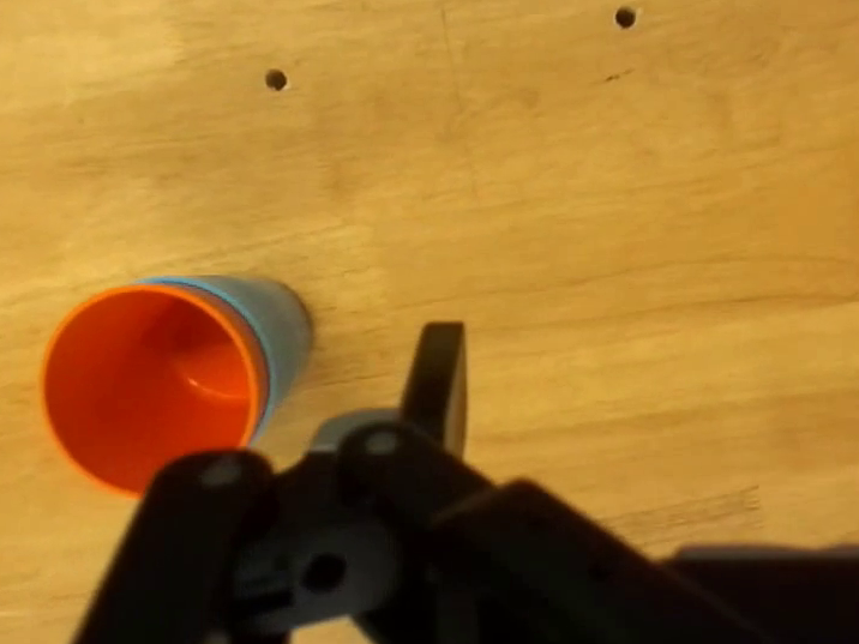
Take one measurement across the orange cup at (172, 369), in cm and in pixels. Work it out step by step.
Physical size ≈ 7.8 cm
Endpoints: (49, 425), (253, 333)
Size in pixels = √((253 − 49)² + (425 − 333)²) = 224 px
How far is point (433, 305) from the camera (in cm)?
41.0
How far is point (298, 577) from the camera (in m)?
0.111
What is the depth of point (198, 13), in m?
0.400
